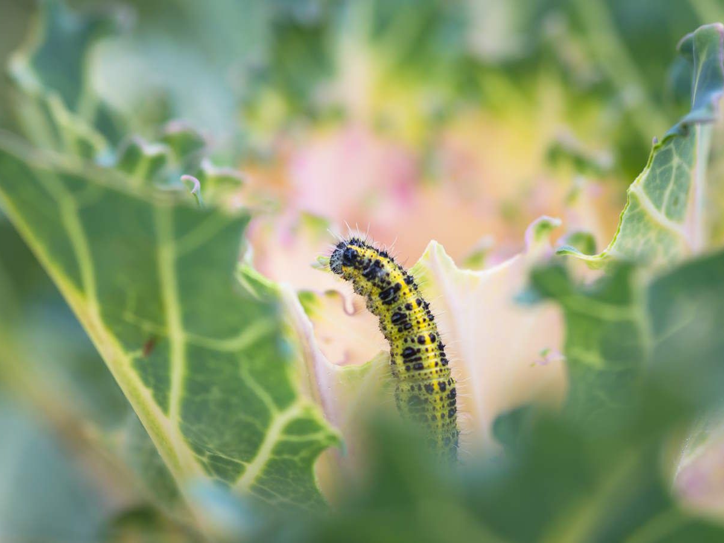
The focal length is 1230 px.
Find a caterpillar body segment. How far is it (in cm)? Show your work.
Location: (404, 338)
Opposite edges: (356, 238), (455, 456)
Size in pixels = √((455 − 356)² + (456 − 238)²) = 239 px
True size ≈ 3.3 cm
Distance = focal length × true size / size in pixels = 1230 × 3.3 / 239 = 17.0 cm
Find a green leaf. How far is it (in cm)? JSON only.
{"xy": [174, 322], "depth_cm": 14.2}
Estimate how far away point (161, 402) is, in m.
0.15
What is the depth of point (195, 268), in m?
0.14
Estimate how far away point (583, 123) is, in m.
0.22
